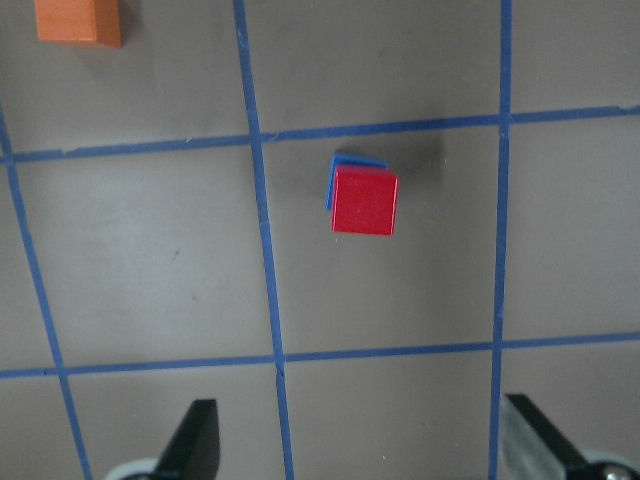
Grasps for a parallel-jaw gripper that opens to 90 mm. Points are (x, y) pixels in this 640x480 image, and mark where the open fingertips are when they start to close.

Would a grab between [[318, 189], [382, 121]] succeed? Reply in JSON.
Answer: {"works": false, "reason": "slips"}

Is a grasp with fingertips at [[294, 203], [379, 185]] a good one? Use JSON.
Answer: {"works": false, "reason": "finger_hits_object"}

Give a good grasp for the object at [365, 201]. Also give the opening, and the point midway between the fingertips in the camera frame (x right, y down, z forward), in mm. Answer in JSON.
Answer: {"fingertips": [[320, 194], [404, 199]], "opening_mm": 71, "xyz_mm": [34, -36, 394]}

